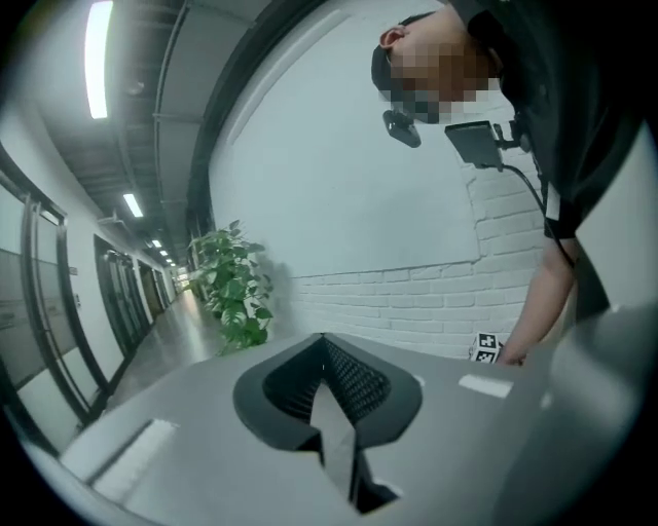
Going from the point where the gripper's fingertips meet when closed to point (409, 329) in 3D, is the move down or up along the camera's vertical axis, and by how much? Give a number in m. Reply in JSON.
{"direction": "down", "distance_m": 0.254}

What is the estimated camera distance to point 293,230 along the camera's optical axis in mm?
964

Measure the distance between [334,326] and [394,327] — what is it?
0.39 metres

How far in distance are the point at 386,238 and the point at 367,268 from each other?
16.4 cm

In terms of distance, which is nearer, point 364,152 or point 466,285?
point 466,285

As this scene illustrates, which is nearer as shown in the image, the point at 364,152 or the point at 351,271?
the point at 364,152

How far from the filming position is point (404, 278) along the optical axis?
0.61 m

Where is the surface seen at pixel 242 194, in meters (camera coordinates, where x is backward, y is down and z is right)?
(-1.330, -0.662, -0.832)

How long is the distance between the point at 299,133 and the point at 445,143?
2.470 ft

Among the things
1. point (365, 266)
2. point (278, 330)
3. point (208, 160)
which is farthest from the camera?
point (208, 160)

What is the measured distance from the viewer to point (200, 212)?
2.73m

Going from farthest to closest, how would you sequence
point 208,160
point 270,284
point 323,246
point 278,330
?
point 208,160 → point 278,330 → point 270,284 → point 323,246

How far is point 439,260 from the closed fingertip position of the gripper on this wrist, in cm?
56.3

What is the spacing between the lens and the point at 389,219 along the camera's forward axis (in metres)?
0.58

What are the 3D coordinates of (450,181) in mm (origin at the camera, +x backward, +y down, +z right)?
(-408, -275, 414)

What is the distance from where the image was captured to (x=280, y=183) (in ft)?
3.08

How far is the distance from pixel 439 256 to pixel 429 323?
11.60 inches

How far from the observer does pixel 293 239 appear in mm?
982

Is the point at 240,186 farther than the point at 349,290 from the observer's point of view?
Yes

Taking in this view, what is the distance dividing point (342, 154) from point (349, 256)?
483mm

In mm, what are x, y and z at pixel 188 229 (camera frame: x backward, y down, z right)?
(-3224, -866, -3639)

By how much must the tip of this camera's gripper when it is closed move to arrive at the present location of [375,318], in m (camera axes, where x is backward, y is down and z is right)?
(-0.632, 0.233, 0.234)

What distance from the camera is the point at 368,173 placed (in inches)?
22.90

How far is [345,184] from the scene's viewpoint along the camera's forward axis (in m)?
0.66

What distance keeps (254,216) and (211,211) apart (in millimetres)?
1764

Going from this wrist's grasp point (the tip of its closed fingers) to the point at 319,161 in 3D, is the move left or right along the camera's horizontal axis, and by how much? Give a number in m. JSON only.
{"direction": "left", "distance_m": 0.052}

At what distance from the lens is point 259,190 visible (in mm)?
1117
